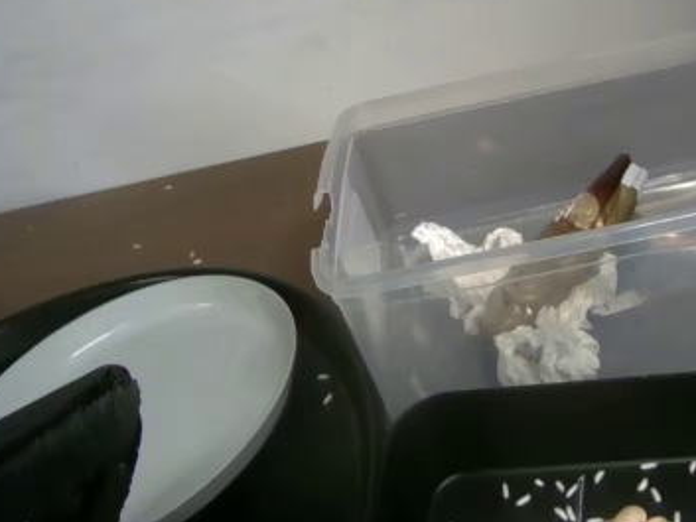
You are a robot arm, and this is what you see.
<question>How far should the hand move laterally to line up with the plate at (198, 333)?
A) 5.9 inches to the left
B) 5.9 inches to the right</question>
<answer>A</answer>
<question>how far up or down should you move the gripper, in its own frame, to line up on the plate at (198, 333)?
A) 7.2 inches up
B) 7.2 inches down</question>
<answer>B</answer>
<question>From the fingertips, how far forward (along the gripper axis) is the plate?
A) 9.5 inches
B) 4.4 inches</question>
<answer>A</answer>
